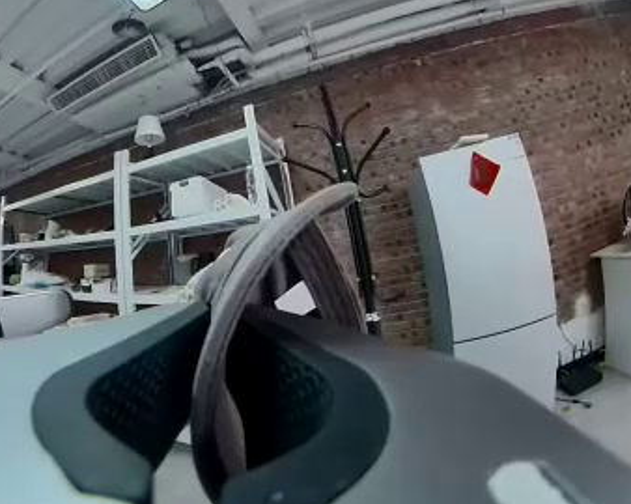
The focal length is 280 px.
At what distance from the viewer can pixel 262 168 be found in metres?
1.34

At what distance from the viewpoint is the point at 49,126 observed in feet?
6.77

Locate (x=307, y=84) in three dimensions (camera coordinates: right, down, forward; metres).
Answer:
(-0.002, -1.244, 1.928)

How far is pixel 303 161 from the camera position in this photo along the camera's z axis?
196.6 cm

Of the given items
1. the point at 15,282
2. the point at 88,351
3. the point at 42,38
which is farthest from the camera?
the point at 15,282

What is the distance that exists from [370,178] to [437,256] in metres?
0.74

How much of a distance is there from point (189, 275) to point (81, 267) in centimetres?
166.7

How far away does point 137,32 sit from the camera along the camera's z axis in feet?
3.22

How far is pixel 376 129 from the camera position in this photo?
1.88 meters

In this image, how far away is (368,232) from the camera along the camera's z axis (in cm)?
193.1

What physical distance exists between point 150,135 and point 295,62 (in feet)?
3.79

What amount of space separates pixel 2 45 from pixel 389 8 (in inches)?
111.65

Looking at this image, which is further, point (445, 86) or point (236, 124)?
point (236, 124)

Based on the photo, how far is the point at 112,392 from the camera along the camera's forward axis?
64mm

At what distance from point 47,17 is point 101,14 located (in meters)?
0.40

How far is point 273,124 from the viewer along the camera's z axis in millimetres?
1985

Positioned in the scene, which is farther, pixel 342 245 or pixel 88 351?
pixel 342 245

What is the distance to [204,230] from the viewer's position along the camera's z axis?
2.01 metres

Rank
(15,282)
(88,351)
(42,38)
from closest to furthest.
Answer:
(88,351) < (42,38) < (15,282)

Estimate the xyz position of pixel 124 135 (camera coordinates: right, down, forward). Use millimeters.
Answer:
(-1875, -1103, 2193)

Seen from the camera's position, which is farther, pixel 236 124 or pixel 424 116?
pixel 236 124

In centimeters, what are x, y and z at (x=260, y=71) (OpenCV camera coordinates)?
(-32.8, -125.6, 170.2)

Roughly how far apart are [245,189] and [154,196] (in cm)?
88.7
